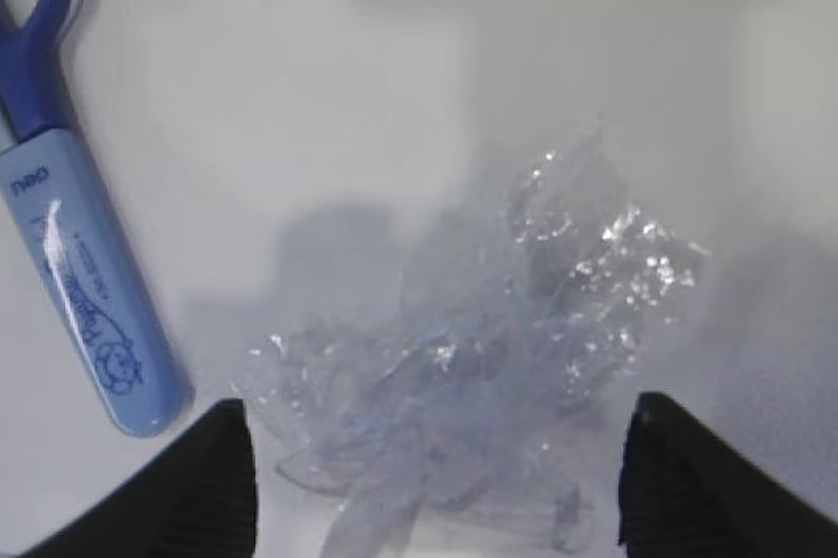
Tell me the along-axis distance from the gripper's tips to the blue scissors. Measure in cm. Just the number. 7.1
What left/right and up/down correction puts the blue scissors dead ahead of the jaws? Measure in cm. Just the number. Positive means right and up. (-9.2, 3.6)
